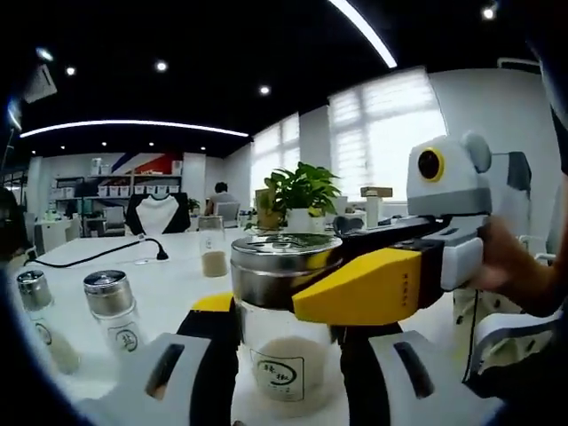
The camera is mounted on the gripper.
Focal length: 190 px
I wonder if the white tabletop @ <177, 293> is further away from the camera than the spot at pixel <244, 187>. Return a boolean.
false
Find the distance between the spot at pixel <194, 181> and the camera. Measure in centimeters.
467.4cm
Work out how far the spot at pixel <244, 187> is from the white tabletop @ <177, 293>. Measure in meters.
4.515m
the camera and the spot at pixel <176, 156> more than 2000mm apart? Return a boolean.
true
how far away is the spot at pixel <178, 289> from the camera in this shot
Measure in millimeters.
261mm
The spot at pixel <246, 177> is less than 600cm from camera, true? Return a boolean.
true
